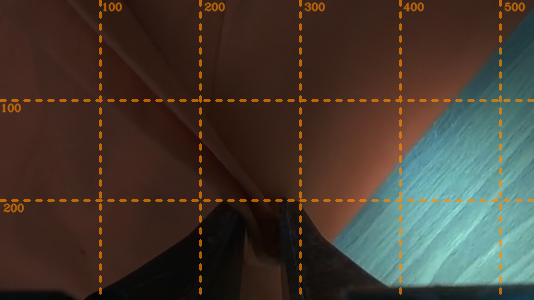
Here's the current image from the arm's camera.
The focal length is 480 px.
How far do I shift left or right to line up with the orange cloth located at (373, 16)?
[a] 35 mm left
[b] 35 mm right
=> [b] 35 mm right
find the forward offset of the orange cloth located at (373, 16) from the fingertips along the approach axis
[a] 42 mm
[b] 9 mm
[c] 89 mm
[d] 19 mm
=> [a] 42 mm
